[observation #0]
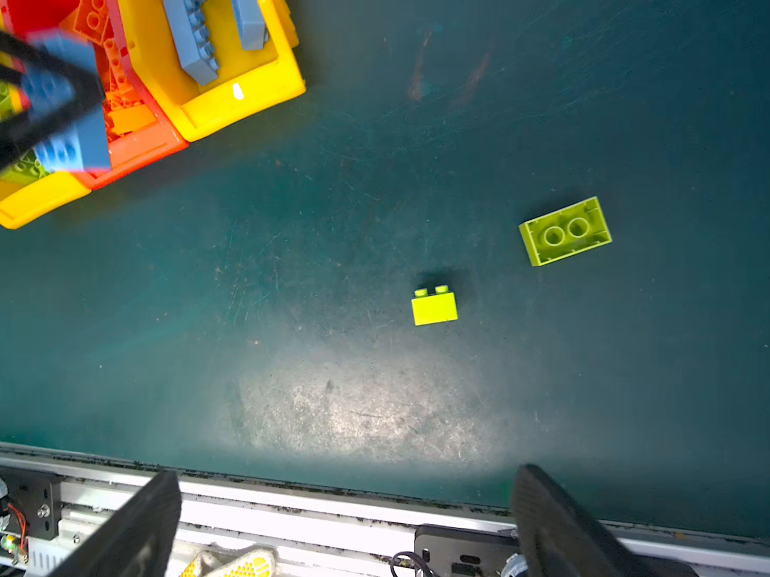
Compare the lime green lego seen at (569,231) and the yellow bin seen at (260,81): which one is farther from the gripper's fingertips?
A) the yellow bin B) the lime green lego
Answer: A)
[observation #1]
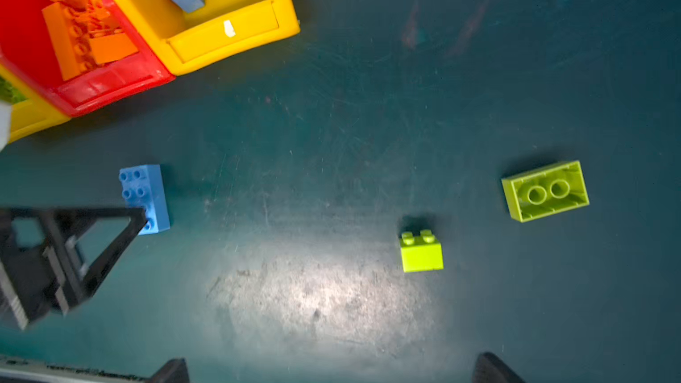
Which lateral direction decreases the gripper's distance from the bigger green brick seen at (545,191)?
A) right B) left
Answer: A)
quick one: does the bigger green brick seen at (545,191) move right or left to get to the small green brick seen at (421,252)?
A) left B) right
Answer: A)
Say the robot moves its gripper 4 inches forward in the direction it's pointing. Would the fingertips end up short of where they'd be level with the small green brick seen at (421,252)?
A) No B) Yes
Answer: B)
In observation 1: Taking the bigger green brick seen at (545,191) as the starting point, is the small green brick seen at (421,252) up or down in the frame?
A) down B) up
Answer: A)
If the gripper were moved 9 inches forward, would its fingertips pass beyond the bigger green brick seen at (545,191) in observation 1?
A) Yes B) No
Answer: A)
